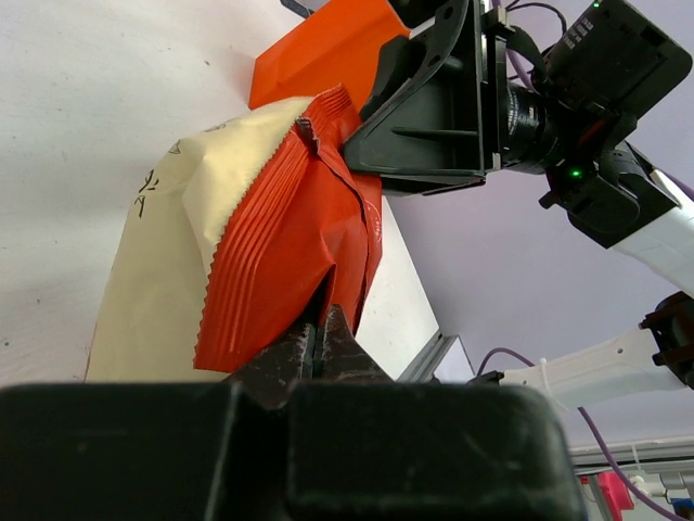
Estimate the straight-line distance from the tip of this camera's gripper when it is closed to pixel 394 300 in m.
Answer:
0.588

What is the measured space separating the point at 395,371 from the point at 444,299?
0.307 m

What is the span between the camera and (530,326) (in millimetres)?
839

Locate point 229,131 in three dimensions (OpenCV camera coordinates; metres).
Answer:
(-0.040, -0.048, 0.155)

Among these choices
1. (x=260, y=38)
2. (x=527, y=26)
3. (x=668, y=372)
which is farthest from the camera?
(x=527, y=26)

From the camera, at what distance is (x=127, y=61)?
411 mm

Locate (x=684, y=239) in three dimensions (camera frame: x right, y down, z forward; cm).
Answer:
(27.3, -2.0, 33.2)

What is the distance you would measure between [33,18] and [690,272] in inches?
23.00

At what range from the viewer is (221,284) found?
0.387 ft

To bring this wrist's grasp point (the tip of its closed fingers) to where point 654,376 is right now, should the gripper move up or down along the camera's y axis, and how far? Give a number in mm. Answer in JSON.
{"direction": "down", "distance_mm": 102}

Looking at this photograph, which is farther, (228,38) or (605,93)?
(228,38)

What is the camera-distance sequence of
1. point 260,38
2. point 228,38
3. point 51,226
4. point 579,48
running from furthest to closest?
point 260,38 > point 228,38 > point 51,226 > point 579,48

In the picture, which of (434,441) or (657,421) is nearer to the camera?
(434,441)

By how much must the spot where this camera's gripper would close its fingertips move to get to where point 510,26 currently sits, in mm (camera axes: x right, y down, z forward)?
(103, -152, 90)

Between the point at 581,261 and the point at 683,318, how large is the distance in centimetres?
35.3

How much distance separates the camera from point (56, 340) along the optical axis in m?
0.279

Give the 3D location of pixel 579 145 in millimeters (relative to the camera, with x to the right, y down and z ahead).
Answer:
(170, -84, 297)

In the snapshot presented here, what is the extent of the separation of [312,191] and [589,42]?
0.216m

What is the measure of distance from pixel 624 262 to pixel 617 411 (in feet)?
0.907

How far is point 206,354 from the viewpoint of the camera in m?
0.113

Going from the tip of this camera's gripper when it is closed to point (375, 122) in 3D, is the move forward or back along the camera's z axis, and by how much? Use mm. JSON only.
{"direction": "forward", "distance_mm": 58}

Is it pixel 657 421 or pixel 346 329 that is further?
pixel 657 421

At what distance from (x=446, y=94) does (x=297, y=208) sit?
0.141 m

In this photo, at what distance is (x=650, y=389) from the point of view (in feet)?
1.526

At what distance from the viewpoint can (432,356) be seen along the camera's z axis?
0.778m

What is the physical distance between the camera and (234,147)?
148 mm

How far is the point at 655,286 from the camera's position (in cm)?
73.1
